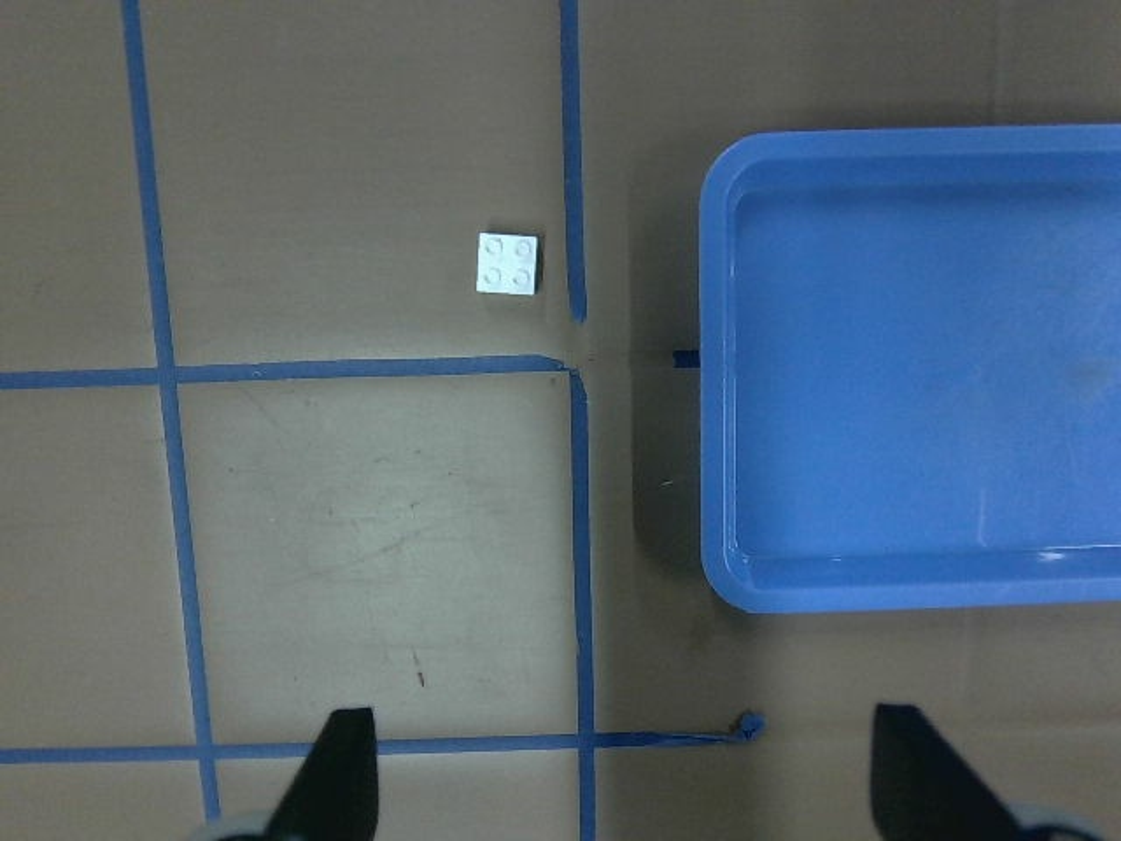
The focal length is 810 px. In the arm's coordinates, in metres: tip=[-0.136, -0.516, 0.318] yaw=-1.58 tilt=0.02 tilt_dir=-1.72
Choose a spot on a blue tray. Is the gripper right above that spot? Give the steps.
Blue tray: pixel (913, 288)
Spot straight below the gripper: (580, 456)
Offset right in the image ~ 0.194 m
Offset up in the image ~ 0.096 m
Image right, in the arm's axes = (cos(yaw), sin(yaw)) = (cos(-1.58), sin(-1.58)) = (-0.009, -1.000)
Image up, in the arm's axes = (-sin(yaw), cos(yaw)) = (1.000, -0.009)
Move = offset right * image right + offset up * image up = 0.194 * (-0.009, -1.000) + 0.096 * (1.000, -0.009) = (0.094, -0.195) m
Target = tip + move = (-0.136, -0.516) + (0.094, -0.195) = (-0.042, -0.711) m
Distance to move = sqrt(0.094**2 + (-0.195)**2) = 0.216 m
Lined up (within 0.02 m)? 0.216 >= 0.02, so no
